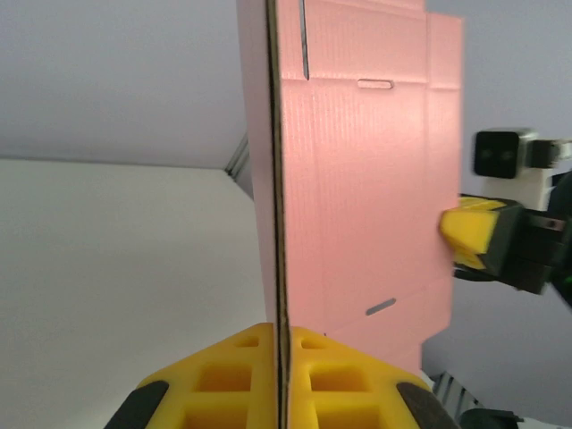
The distance from the camera to pixel (220, 314) exceeds that to pixel (559, 206) by 20.8 centimetres.
The range from the camera to pixel (164, 132) is 76.9 centimetres.
The estimated depth of pixel (53, 241) from the camera is 45.6 centimetres.
From the camera's viewpoint, the farther of pixel (313, 201) and pixel (30, 230) is pixel (30, 230).
